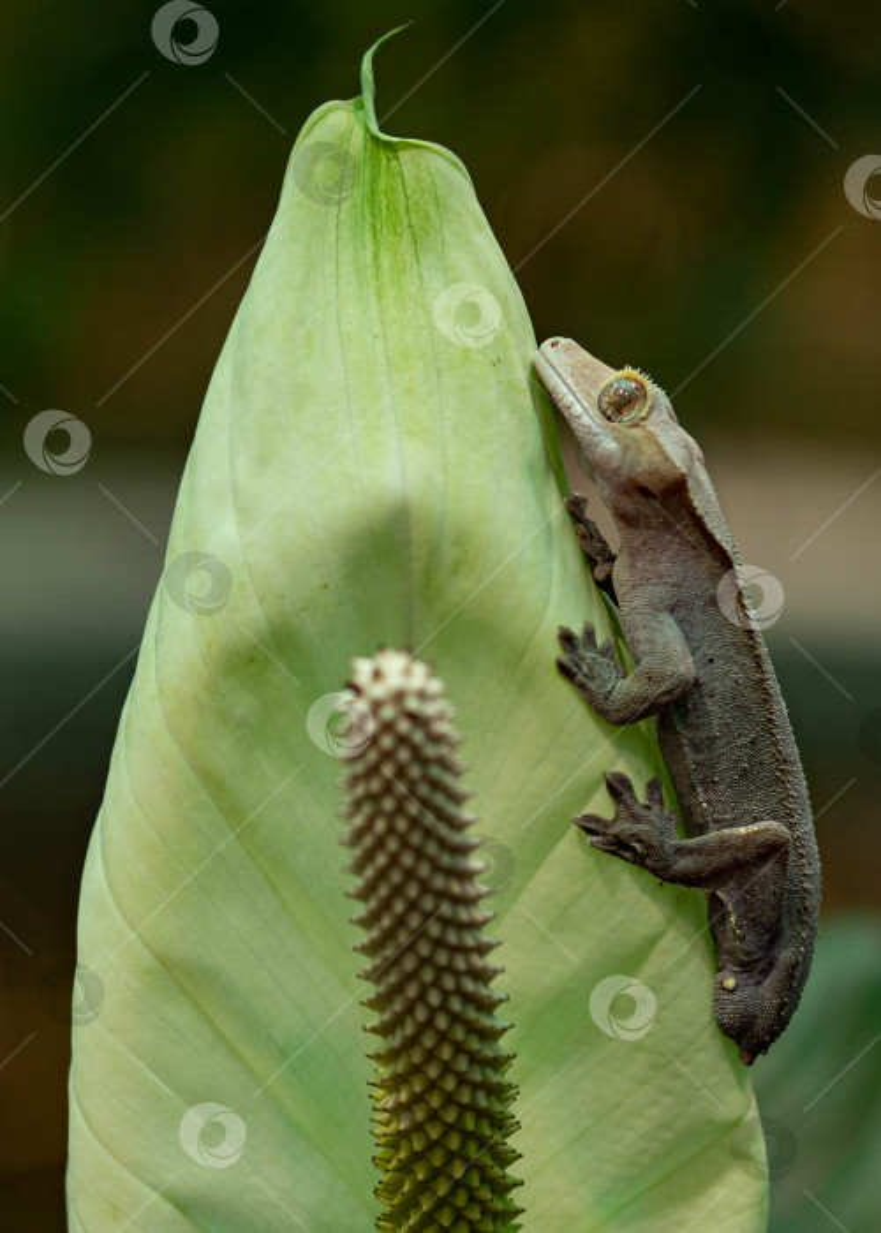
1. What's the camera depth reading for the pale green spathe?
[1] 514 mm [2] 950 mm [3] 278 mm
[3]
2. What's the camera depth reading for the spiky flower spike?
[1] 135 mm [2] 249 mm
[2]
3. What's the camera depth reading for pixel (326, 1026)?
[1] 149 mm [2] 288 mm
[2]
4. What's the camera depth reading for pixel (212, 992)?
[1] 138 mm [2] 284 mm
[2]
